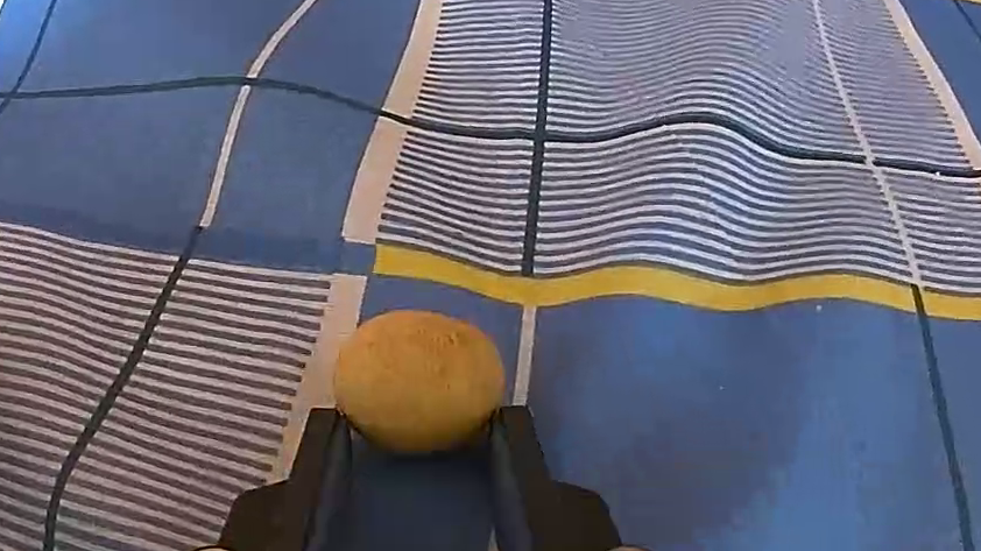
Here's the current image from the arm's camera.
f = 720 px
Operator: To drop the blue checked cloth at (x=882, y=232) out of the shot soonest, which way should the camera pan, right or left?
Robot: left
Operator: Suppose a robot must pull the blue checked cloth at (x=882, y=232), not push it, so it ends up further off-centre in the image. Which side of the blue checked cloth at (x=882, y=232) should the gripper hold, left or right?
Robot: right
